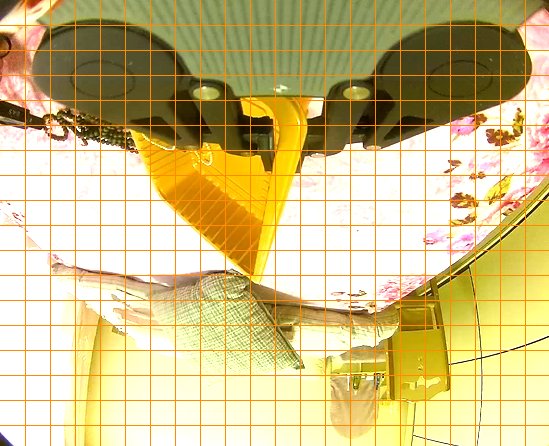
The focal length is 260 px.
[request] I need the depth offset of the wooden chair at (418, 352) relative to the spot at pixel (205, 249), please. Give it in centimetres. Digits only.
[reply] 46.9
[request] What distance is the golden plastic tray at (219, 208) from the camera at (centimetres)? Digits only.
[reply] 35.2
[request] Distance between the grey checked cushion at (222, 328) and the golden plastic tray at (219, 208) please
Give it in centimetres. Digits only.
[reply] 47.4
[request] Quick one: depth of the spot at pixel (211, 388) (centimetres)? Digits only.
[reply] 170.5
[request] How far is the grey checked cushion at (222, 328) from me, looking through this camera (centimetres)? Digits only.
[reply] 69.2
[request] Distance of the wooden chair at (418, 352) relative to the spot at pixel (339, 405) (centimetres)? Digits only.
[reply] 100.9
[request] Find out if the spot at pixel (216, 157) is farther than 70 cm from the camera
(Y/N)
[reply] N.
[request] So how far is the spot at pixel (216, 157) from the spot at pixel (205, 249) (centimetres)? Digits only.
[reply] 33.7
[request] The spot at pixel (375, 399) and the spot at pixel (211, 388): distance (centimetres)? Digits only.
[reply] 135.1
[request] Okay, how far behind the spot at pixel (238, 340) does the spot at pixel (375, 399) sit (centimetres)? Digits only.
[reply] 97.4
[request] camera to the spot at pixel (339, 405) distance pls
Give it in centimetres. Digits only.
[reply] 166.0
